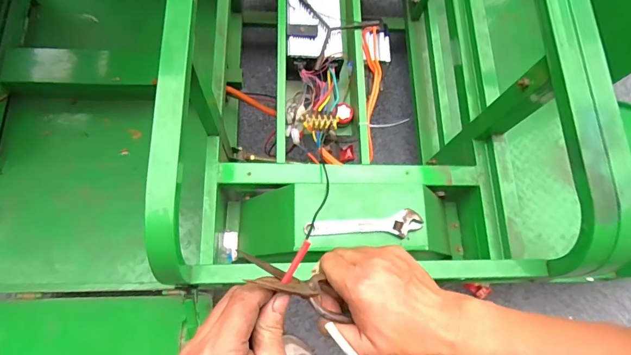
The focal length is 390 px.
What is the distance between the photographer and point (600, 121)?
0.620 m

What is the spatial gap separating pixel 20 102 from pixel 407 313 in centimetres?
132.7

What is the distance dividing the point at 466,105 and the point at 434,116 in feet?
1.132

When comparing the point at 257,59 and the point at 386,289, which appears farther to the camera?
the point at 257,59

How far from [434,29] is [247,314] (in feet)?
4.389

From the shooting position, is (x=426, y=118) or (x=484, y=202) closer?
(x=484, y=202)

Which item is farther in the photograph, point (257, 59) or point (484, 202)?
point (257, 59)

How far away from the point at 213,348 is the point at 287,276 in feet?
0.238

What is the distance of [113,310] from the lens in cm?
132.5

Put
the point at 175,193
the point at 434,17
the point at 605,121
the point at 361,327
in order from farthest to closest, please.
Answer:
the point at 434,17
the point at 605,121
the point at 175,193
the point at 361,327

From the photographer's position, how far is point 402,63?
1.632m

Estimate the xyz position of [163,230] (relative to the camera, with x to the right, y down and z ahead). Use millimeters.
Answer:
(-204, 72, 523)

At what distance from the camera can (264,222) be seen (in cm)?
95.0

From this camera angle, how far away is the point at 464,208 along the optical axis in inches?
40.49

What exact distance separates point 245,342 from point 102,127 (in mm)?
1279

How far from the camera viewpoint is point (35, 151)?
3.950ft

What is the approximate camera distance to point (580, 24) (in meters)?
0.689

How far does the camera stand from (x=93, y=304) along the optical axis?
1285 mm

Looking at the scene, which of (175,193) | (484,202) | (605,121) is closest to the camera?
(175,193)

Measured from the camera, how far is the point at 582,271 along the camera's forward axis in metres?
0.649

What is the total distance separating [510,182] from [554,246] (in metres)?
0.490

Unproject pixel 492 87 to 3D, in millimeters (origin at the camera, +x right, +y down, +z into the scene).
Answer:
(447, -227, 983)

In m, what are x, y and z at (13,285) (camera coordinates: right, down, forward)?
(-0.818, 0.292, 1.055)
